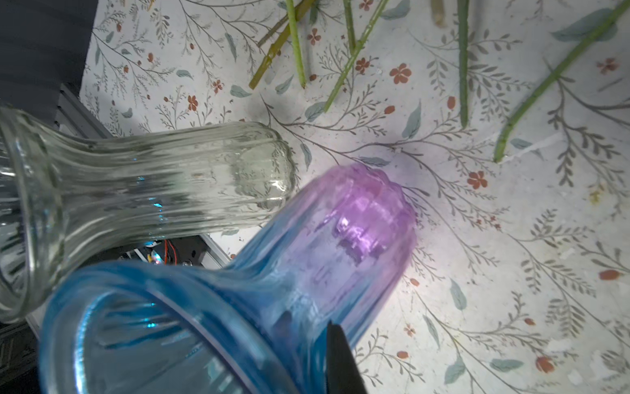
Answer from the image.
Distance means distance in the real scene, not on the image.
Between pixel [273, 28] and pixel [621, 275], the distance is 34.7 centimeters.
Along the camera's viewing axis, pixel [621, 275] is 19.5 centimeters out.
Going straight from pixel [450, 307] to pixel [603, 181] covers 14.1 centimeters.
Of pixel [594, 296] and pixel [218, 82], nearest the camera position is pixel [594, 296].
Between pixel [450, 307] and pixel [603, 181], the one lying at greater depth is pixel [450, 307].
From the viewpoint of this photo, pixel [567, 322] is 21.2 centimeters away.
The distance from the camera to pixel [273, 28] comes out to 27.9 centimeters.
